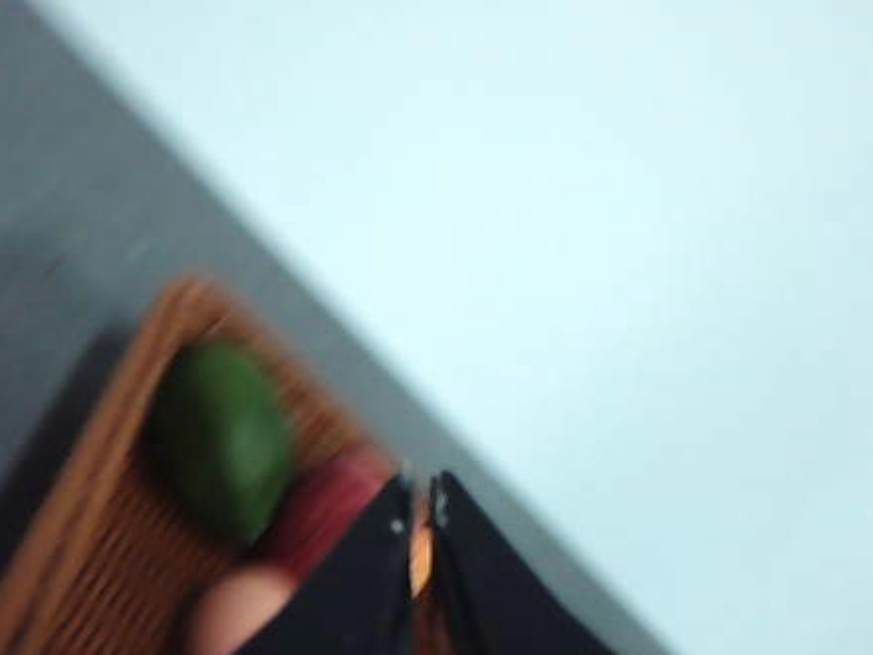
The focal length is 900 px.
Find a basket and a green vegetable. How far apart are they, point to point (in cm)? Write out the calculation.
Basket: pixel (108, 568), depth ≈ 32.4 cm
Green vegetable: pixel (217, 419), depth ≈ 36.7 cm
Offset across the image ≈ 5.4 cm
Depth offset = 36.7 − 32.4 = 4.3 cm
Straight-line distance = √(offset across the image² + depth offset²) = √(5.4² + 4.3²) = 6.9 cm
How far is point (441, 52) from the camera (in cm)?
65.7
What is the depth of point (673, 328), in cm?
72.4
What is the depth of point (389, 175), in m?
0.70
